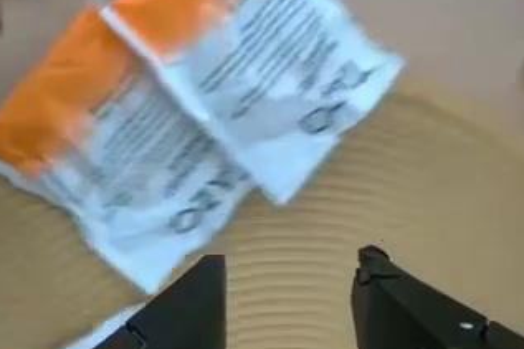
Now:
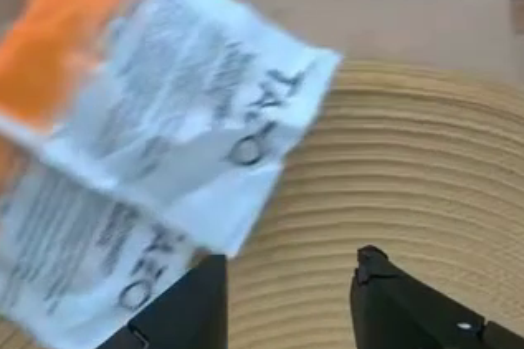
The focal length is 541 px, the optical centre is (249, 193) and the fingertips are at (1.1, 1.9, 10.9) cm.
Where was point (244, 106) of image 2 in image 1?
[323, 83]
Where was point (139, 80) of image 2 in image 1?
[253, 38]
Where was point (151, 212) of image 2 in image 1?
[226, 150]
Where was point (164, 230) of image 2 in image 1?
[230, 169]
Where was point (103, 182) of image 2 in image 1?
[200, 114]
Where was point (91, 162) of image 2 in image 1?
[195, 95]
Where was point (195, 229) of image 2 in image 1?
[258, 172]
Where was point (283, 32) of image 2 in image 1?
[363, 33]
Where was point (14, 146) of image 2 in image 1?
[136, 63]
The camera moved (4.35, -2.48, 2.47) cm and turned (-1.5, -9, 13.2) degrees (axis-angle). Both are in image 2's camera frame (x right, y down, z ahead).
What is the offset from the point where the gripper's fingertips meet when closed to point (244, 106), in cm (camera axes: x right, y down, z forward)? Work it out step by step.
Same point in image 1: (323, 83)
Lens distortion: small
Without the rotation = (323, 83) rotated by (1.5, 9, -13.2) degrees = (382, 40)
Shift in x = 382 - 244 = 138 px
Pixels from centre = 382 - 249 = 133 px
Depth = (focal length * move right - pixels from centre * move ahead) / shift = (541 * 4.35 - 133 * 2.47) / 138 = (2353.35 - 328.51) / 138 = 2024.84 / 138 = 14.7 cm
Right of the camera = (x - centre x) * depth / focal length = (244 - 249) * 14.7 / 541 = -0.1 cm
Down from the camera = (y - centre y) * depth / focal length = (106 - 193) * 14.7 / 541 = -2.4 cm
From the fingertips = (right, down, depth) - fingertips = (-0.1, -2.4, 14.7) - (1.1, 1.9, 10.9) = (-1.2, -4.3, 3.8) cm
If I closed now, would that point be between the fingertips? no
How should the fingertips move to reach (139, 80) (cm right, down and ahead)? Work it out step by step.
Same point in image 1: (253, 38)
Lens distortion: small
Without the rotation = (253, 38) rotated by (1.5, 9, -13.2) degrees = (300, 15)
Shift in x = 300 - 139 = 161 px
Pixels from centre = 300 - 249 = 51 px
Depth = (focal length * move right - pixels from centre * move ahead) / shift = (541 * 4.35 - 51 * 2.47) / 161 = (2353.35 - 125.97) / 161 = 2227.38 / 161 = 13.8 cm
Right of the camera = (x - centre x) * depth / focal length = (139 - 249) * 13.8 / 541 = -2.8 cm
Down from the camera = (y - centre y) * depth / focal length = (80 - 193) * 13.8 / 541 = -2.9 cm
From the fingertips = (right, down, depth) - fingertips = (-2.8, -2.9, 13.8) - (1.1, 1.9, 10.9) = (-3.9, -4.8, 2.9) cm
If I closed now, would that point be between the fingertips? no
